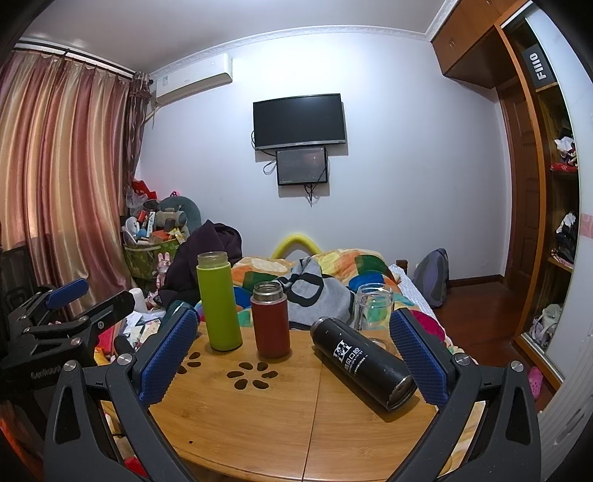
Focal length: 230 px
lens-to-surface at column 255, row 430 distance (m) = 0.2
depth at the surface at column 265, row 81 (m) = 1.7
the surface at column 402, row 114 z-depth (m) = 1.6
